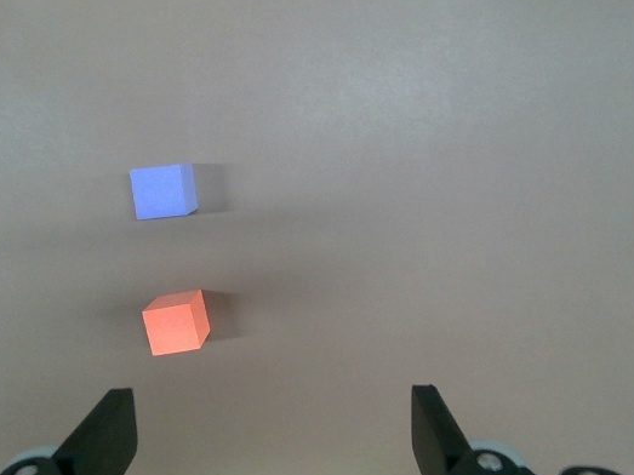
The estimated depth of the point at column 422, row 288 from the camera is 63.6 cm.
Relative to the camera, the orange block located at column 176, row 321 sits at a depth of 57.8 cm.
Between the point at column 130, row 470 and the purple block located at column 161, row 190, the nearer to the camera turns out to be the purple block located at column 161, row 190.
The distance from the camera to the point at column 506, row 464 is 10.3 cm.
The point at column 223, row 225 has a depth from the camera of 61.7 cm.
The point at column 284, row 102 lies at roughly 58.4 cm from the camera.
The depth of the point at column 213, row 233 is 61.9 cm.
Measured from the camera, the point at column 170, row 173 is 53.8 cm away.
